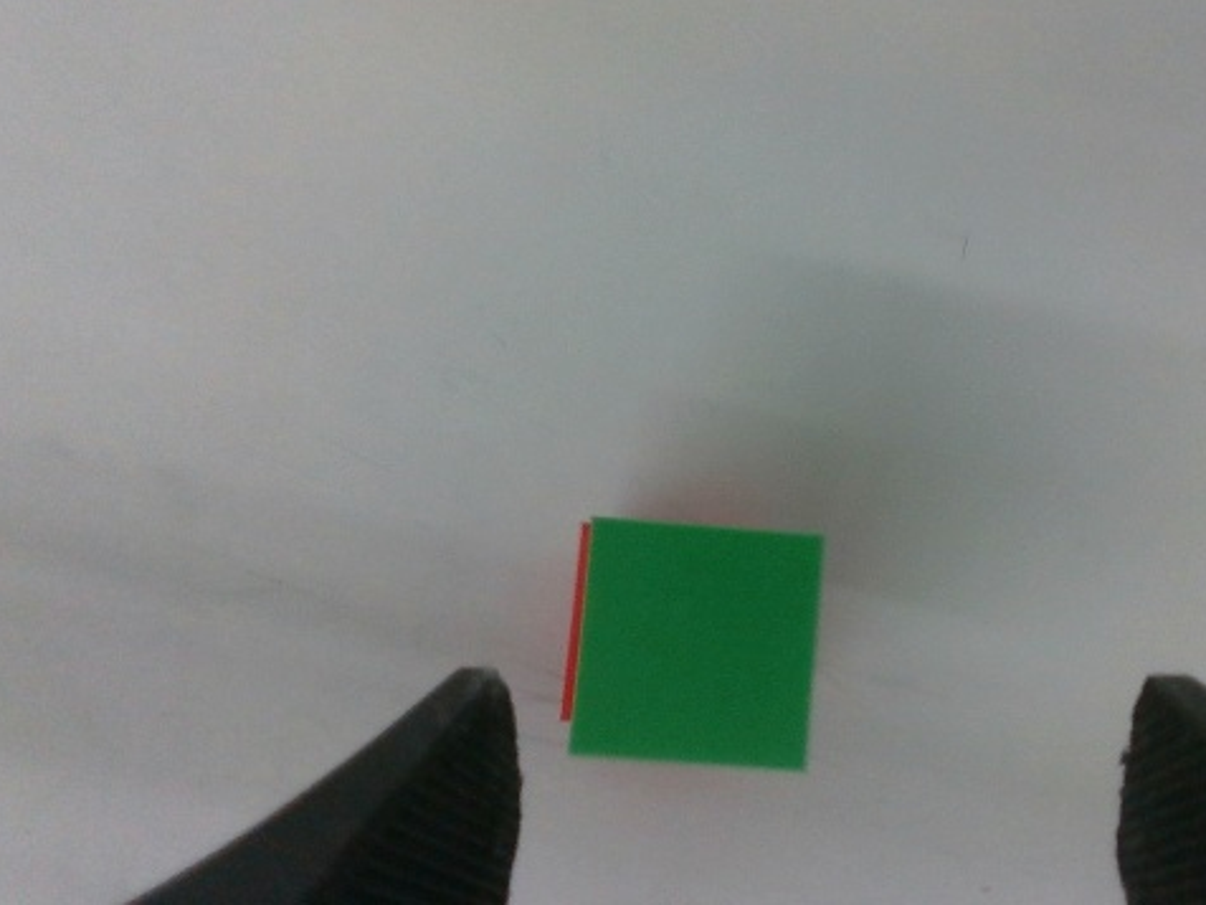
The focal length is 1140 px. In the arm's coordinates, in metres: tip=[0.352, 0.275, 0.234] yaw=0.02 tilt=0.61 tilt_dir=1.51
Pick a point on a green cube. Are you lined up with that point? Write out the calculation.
Green cube: pixel (700, 602)
Going straight down, the gripper lands at: (758, 759)
Error right in the image ~ -0.012 m
Error up in the image ~ 0.031 m
Image right, in the arm's axes = (cos(yaw), sin(yaw)) = (cos(0.02), sin(0.02)) = (1.000, 0.020)
Image up, in the arm's axes = (-sin(yaw), cos(yaw)) = (-0.020, 1.000)
Move = error right * image right + error up * image up = -0.012 * (1.000, 0.020) + 0.031 * (-0.020, 1.000) = (-0.013, 0.031) m
Target = tip + move = (0.352, 0.275) + (-0.013, 0.031) = (0.339, 0.306) m
Length of the move = sqrt((-0.013)**2 + 0.031**2) = 0.034 m
Lined up (within 0.02 m)? 0.034 >= 0.02, so no
